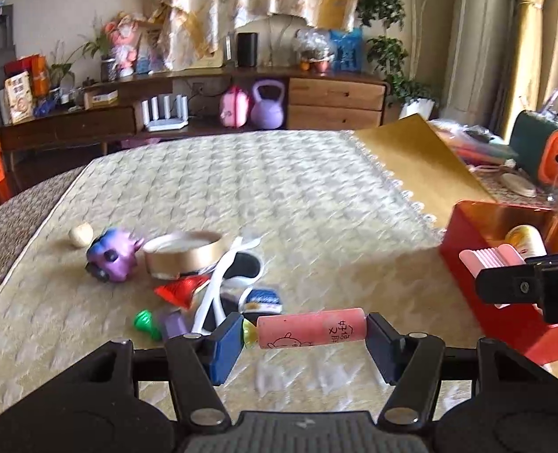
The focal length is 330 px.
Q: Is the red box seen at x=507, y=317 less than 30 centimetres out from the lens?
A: yep
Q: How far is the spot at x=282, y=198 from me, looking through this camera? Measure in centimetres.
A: about 44.1 centimetres
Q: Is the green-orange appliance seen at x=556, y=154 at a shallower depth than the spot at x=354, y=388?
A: nope
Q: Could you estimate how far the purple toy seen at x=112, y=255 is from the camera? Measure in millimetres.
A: about 266 millimetres
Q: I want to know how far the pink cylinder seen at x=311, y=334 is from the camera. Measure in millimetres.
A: about 142 millimetres
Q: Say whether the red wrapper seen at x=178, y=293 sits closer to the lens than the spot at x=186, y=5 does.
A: yep
